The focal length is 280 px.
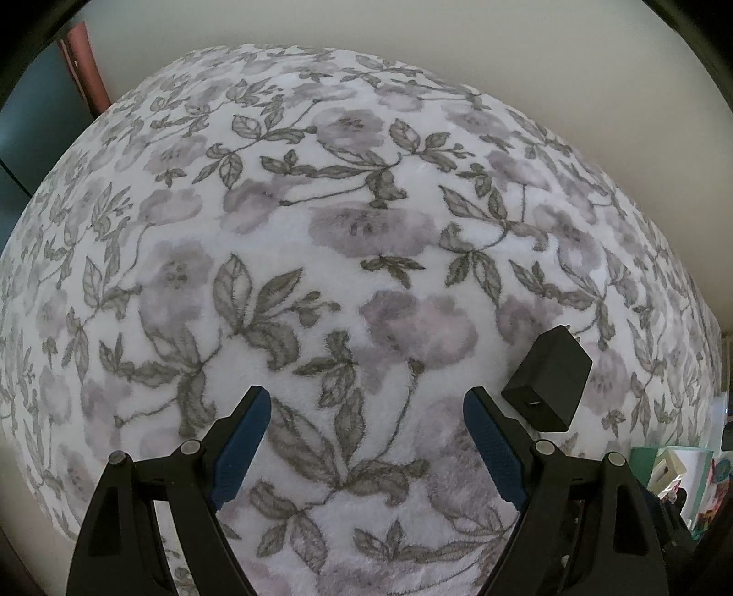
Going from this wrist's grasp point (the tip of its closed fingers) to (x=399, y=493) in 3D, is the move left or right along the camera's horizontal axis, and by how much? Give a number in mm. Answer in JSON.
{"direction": "right", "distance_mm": 18}

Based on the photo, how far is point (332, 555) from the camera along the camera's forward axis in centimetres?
11.2

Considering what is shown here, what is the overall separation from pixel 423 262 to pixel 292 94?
0.231 meters

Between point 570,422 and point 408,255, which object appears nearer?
point 570,422

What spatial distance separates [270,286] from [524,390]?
14.9cm

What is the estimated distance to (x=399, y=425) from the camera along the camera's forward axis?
13.8 centimetres

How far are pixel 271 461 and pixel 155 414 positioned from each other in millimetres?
78

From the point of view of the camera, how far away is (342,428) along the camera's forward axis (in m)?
0.135

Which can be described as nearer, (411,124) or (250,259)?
(250,259)

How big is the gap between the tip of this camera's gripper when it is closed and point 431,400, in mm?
39

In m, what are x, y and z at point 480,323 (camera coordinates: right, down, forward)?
(0.068, 0.005, 0.158)

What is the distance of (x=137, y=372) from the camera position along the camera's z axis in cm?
13.1

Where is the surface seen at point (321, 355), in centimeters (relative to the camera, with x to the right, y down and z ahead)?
(-2.3, 2.1, 14.5)

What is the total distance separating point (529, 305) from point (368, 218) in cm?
11.9

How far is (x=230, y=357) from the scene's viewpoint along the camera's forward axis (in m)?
0.140

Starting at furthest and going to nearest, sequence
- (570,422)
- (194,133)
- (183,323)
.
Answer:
(194,133)
(183,323)
(570,422)

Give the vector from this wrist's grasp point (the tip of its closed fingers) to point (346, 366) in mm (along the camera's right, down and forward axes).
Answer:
(-10, -8, 14)

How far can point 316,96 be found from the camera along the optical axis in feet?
0.716

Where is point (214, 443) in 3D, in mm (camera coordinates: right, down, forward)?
(-46, 39, 71)

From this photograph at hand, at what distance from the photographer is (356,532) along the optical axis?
0.387 ft

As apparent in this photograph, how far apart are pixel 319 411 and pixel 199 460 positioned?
7.8cm

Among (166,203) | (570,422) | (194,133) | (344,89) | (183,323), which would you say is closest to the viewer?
(570,422)

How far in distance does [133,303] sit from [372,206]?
178 mm

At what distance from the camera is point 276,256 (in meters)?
0.158

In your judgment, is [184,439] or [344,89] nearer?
[184,439]

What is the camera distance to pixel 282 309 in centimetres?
15.0

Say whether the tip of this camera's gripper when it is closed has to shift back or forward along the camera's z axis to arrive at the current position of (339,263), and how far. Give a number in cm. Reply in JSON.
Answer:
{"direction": "forward", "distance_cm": 3.0}
